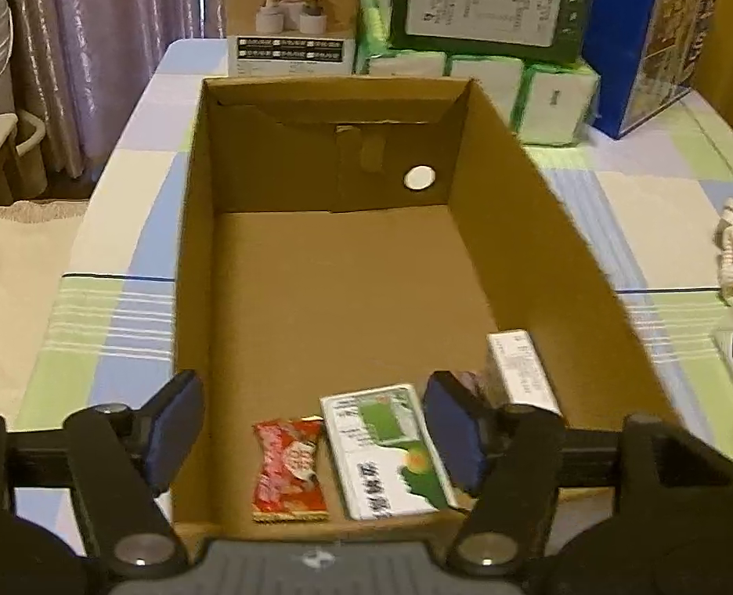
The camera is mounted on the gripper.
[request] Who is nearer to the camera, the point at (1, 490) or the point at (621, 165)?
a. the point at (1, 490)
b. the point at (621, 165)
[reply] a.
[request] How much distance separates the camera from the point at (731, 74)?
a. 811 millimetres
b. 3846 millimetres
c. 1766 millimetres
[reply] a.
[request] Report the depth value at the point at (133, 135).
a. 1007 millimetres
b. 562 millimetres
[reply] b.
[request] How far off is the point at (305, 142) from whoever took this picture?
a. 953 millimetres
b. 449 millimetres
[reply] b.
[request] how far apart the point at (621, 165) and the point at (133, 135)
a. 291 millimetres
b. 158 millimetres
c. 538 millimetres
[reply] c.
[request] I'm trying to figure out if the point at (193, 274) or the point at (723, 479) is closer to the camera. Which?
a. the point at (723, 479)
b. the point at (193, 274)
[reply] a.
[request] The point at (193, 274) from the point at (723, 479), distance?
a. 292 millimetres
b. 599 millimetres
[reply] a.
